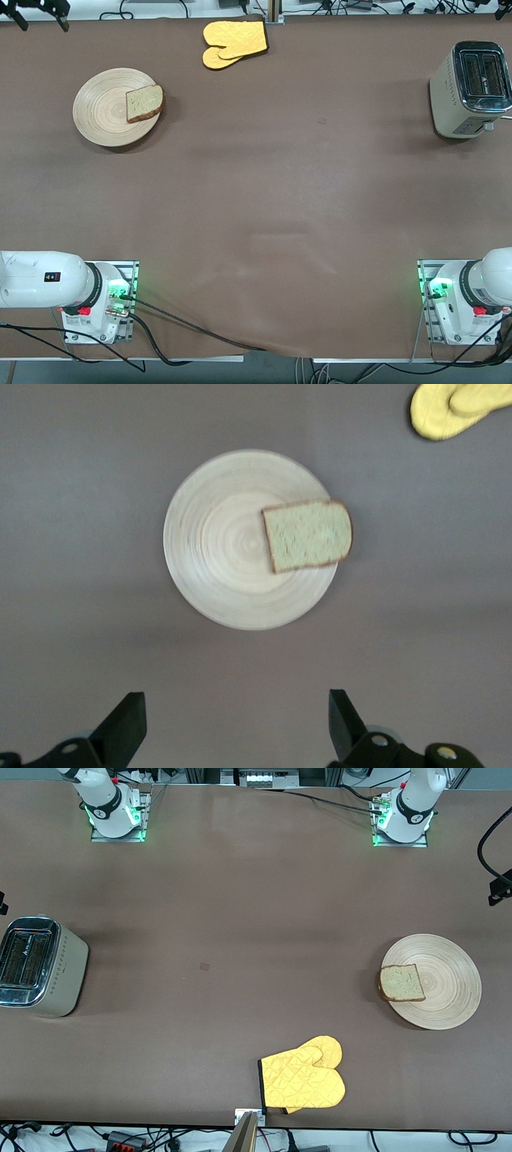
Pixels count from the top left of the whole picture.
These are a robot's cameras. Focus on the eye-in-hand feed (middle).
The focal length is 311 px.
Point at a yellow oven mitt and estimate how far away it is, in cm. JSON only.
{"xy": [455, 408], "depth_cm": 49.1}
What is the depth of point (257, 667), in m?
0.607
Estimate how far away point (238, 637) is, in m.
0.598
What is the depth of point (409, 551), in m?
0.558
